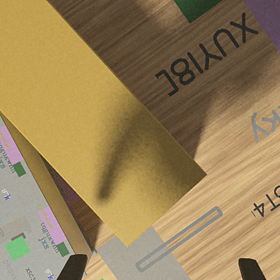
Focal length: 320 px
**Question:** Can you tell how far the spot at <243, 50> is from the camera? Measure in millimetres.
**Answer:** 207 millimetres

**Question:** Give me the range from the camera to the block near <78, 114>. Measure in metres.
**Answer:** 0.154 metres

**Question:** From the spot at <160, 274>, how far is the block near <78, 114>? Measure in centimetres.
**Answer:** 12.6 centimetres

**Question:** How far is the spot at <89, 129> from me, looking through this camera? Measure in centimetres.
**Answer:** 15.4 centimetres

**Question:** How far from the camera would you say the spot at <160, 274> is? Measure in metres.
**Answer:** 0.212 metres

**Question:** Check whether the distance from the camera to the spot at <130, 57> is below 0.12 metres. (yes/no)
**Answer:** no

